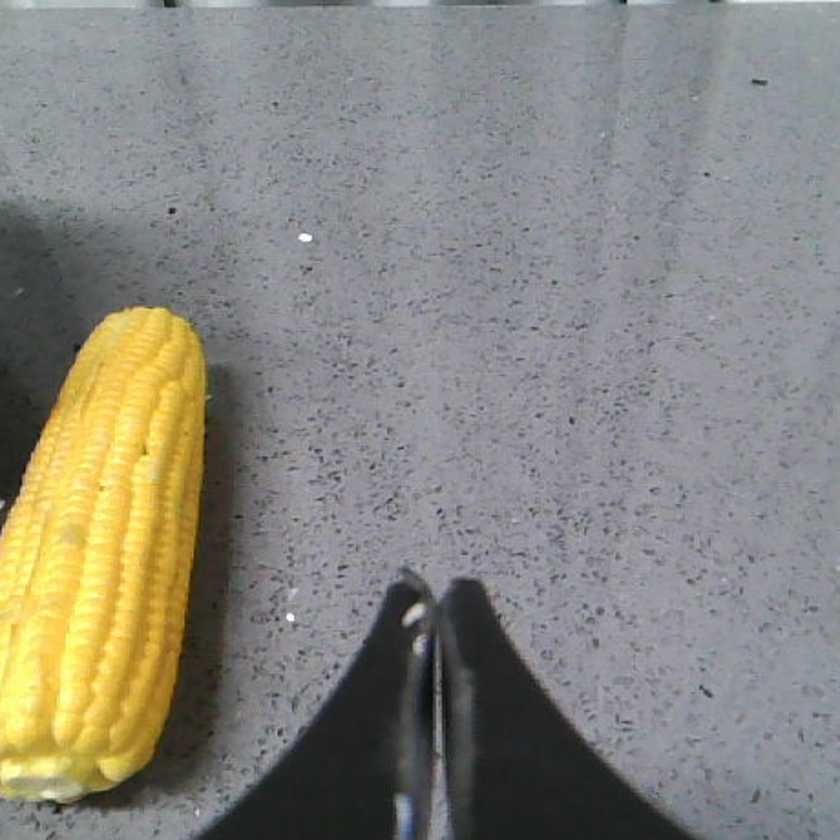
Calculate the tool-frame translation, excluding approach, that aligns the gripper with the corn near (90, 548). 86 mm left / 43 mm down
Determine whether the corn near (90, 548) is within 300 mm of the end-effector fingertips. Yes
